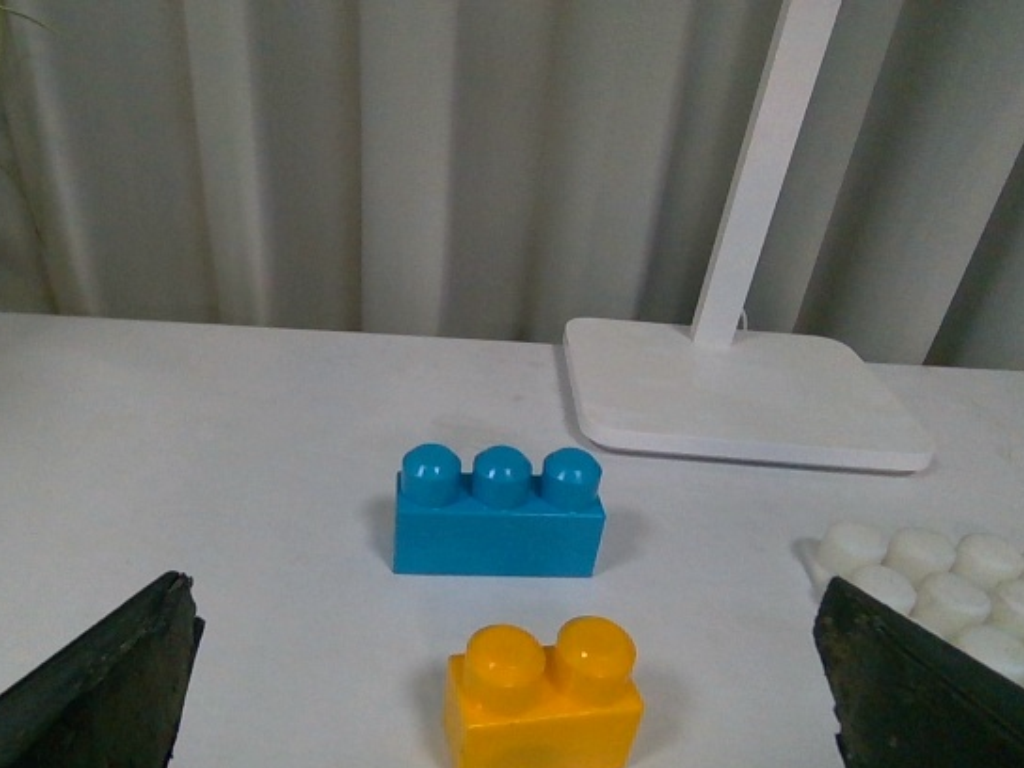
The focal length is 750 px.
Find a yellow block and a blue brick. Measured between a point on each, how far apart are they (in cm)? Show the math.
Yellow block: pixel (531, 714), depth ≈ 24.8 cm
Blue brick: pixel (497, 518), depth ≈ 33.9 cm
Gap in the image plane ≈ 5.8 cm
Depth gap = 33.9 − 24.8 = 9.1 cm
Total distance = √(gap in the image plane² + depth gap²) = √(5.8² + 9.1²) = 10.8 cm
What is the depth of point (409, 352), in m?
0.561
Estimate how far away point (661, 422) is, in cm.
45.2
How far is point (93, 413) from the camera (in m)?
0.467
